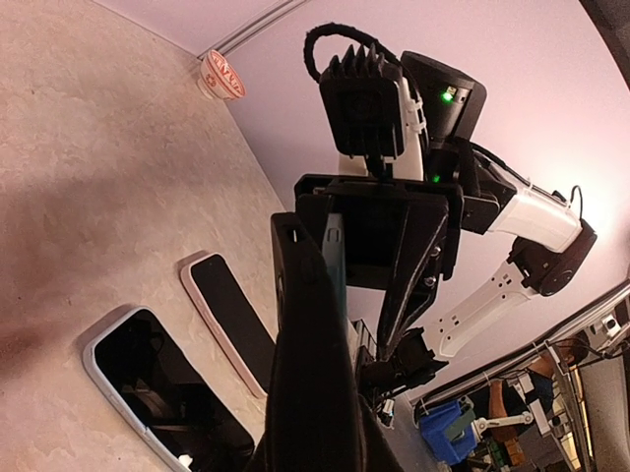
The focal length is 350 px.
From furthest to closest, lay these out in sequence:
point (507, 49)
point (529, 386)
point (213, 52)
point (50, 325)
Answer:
point (529, 386)
point (507, 49)
point (213, 52)
point (50, 325)

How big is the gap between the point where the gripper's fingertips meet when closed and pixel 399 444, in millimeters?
620

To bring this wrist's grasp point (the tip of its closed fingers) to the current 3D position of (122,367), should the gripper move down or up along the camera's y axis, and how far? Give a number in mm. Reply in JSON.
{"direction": "down", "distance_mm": 31}

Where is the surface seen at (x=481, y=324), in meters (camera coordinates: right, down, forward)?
(0.283, 0.149, 0.537)

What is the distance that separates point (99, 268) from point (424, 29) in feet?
2.575

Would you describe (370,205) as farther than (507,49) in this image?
No

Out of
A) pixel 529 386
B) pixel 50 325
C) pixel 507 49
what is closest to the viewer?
pixel 50 325

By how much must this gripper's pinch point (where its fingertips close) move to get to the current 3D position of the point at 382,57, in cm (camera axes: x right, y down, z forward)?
(2.7, -12.8, 4.0)

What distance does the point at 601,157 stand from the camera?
0.631 m

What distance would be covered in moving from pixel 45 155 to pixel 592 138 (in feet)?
3.230

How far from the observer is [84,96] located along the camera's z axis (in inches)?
10.88

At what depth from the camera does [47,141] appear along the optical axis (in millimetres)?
214

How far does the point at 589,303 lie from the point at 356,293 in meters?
0.617

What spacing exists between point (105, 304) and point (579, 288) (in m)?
0.942

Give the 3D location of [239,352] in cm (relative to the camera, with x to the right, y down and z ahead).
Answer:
(-7.1, 10.8, 30.7)

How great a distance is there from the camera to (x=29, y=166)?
0.617 ft

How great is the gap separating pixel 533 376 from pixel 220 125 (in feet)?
3.028

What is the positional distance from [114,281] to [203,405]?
0.113 m

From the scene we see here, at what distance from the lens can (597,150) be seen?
0.631 m

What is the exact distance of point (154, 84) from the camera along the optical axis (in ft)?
1.418

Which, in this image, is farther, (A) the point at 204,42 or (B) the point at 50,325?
(A) the point at 204,42

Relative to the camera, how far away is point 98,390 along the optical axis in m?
0.168

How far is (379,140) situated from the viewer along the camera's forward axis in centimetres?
15.9

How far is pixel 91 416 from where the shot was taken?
0.153 metres

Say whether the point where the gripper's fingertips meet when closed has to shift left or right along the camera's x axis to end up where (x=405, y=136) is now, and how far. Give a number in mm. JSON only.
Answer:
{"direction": "right", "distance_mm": 41}

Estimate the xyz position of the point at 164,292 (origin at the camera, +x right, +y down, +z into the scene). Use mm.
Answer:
(-128, 47, 274)

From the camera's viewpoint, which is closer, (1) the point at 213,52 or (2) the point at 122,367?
(2) the point at 122,367
